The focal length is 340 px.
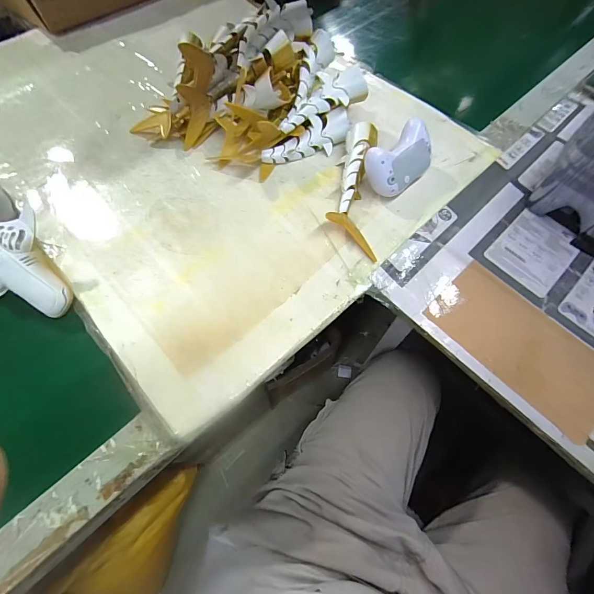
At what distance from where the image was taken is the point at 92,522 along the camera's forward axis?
12.64 inches

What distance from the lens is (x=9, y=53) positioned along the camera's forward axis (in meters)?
0.620

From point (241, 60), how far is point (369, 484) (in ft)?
1.996

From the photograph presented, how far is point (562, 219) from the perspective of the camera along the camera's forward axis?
1.558 ft

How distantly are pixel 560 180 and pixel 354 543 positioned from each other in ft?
1.745

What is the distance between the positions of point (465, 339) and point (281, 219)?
11.09 inches

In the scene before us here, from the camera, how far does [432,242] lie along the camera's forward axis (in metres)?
0.453

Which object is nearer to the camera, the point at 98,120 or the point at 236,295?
the point at 236,295

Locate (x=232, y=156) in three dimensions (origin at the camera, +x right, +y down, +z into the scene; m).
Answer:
(-0.099, -0.217, 0.521)

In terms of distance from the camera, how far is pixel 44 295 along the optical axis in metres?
0.396

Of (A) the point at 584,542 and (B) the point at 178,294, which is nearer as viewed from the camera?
(B) the point at 178,294

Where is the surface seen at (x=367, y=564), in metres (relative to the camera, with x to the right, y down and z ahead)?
(0.085, 0.320, 0.404)

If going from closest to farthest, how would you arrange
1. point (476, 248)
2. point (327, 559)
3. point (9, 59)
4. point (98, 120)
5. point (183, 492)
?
point (327, 559), point (476, 248), point (98, 120), point (9, 59), point (183, 492)

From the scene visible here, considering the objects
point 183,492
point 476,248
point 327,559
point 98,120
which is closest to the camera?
point 327,559

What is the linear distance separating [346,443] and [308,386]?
0.670 m

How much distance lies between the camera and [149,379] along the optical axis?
1.210 ft

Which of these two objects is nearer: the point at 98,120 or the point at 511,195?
the point at 511,195

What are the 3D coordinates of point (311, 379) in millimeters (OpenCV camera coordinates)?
(48, 279, 1137)

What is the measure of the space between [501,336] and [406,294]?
0.121 meters

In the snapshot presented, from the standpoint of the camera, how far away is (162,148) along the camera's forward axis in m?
0.538

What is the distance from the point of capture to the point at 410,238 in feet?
1.494

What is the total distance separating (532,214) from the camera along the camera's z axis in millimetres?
486

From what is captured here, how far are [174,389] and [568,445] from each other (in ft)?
1.378
